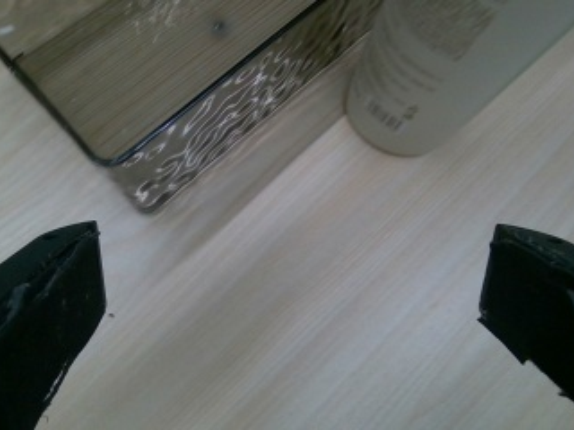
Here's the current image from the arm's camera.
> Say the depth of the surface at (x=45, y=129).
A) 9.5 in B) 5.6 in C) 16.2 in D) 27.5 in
A)
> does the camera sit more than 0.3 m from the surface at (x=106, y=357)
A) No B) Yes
A)
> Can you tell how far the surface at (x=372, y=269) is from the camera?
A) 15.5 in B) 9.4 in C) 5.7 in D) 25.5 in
B)
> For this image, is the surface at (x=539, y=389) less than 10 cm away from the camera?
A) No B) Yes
A)
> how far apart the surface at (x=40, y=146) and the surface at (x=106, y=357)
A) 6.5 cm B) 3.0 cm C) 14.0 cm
C)
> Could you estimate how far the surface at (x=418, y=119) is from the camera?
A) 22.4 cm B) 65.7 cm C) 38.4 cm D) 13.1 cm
A)
